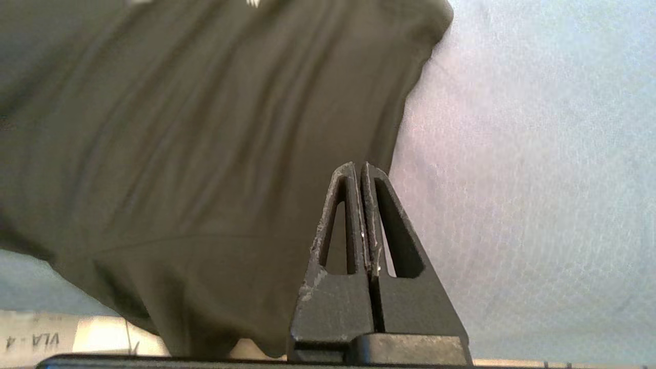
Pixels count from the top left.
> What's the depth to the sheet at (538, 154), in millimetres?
Roughly 221 mm.
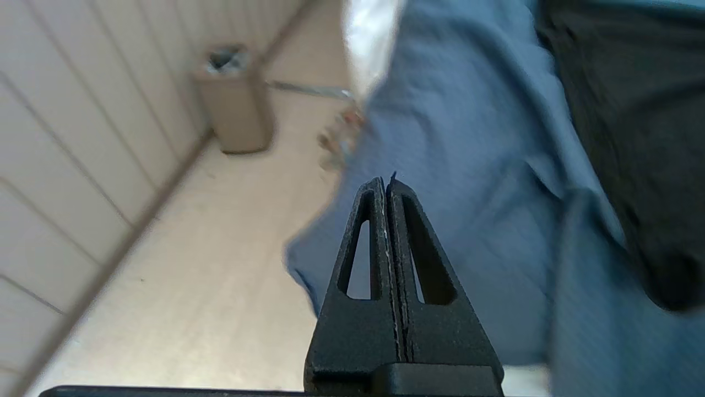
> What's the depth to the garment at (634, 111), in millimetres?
Roughly 284 mm.
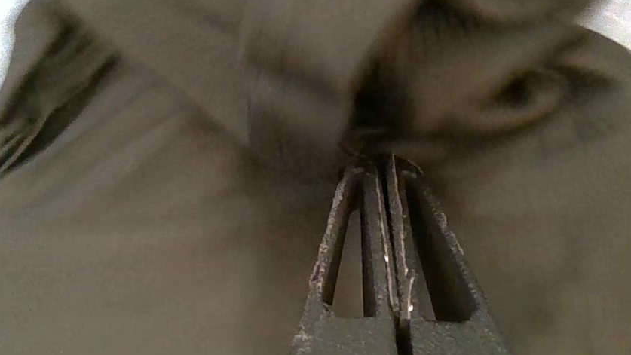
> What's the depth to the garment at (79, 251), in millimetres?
Roughly 154 mm.
